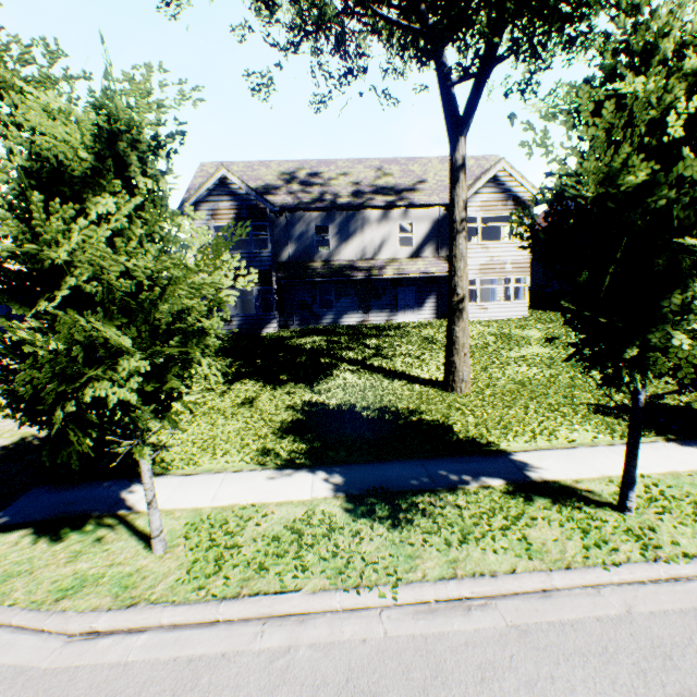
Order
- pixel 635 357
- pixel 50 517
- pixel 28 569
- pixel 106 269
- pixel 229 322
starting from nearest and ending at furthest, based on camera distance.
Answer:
pixel 106 269 < pixel 635 357 < pixel 28 569 < pixel 50 517 < pixel 229 322

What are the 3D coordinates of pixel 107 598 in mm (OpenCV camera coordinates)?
(-2928, 3034, 4230)

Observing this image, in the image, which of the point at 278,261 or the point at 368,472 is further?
the point at 278,261

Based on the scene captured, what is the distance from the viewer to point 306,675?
11.1 feet

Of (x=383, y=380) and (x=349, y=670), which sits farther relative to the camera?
(x=383, y=380)

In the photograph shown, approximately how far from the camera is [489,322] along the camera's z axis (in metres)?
20.2

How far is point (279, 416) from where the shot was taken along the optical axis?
379 inches

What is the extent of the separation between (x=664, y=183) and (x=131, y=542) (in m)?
8.04

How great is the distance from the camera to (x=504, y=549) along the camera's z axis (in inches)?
184

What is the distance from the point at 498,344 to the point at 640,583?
12149 millimetres

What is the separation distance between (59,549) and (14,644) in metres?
1.47

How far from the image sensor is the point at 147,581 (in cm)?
446

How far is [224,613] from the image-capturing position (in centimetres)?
399

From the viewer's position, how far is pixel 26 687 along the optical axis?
339 centimetres

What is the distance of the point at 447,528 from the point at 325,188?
21.0 m

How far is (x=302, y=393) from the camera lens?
11.1m

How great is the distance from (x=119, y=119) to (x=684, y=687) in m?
7.69

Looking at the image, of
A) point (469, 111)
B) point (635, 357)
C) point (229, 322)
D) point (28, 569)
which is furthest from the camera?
point (229, 322)

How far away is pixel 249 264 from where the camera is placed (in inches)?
771

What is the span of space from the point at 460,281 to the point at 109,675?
10.3 meters

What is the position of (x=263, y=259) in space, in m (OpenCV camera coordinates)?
(-4.81, -4.99, 19.59)

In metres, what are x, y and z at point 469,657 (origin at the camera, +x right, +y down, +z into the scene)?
(1.22, 3.09, 3.49)

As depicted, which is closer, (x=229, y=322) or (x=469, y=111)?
(x=469, y=111)
